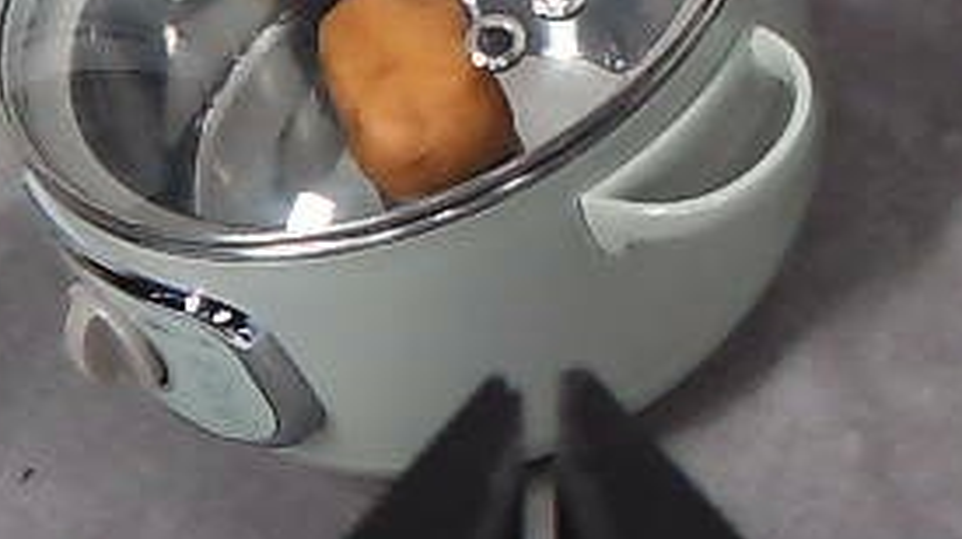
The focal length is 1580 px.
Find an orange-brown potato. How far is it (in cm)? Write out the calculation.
Position in the image: (421, 113)
Opposite edges: (339, 120), (467, 56)
Size in pixels = sqrt((467 - 339)^2 + (120 - 56)^2) = 143 px
True size: about 4.5 cm
Distance = focal length * true size / size in pixels = 1580 * 4.5 / 143 = 49.7 cm
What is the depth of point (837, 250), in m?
0.519
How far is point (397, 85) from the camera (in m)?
0.486
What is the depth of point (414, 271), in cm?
40.2
